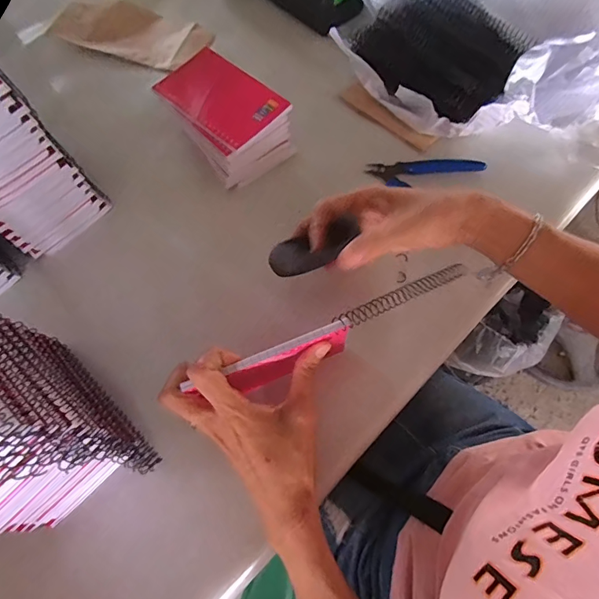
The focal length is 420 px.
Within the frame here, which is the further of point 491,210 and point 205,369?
point 491,210

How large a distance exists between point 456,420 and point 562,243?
0.272m

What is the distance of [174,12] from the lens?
56.5 centimetres

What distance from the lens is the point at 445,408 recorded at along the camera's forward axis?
54.2cm

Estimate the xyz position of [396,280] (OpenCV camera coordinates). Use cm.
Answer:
(9.6, -1.8, 41.3)

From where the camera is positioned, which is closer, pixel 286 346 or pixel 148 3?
pixel 286 346

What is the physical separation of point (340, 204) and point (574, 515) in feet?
0.869

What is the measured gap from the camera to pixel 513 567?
216 mm

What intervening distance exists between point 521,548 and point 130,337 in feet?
1.151

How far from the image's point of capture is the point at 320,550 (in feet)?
0.926

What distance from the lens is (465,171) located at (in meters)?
0.455

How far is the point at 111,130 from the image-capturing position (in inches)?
19.58

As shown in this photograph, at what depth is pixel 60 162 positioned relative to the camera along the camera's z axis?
1.275 ft

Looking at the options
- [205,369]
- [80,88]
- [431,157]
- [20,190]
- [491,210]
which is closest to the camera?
[205,369]

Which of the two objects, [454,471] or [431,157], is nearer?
[454,471]

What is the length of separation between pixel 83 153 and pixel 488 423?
569 mm

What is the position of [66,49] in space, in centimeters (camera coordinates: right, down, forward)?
(-27.7, -29.7, 52.8)

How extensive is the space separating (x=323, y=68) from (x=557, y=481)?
491 mm

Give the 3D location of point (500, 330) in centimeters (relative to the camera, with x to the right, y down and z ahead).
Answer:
(48.0, 7.6, 98.4)

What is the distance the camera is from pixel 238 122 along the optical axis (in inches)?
17.19

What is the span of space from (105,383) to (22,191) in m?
0.185

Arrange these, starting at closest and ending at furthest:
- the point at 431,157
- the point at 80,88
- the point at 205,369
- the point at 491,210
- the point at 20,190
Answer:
the point at 205,369, the point at 491,210, the point at 20,190, the point at 431,157, the point at 80,88

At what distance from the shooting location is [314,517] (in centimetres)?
29.0
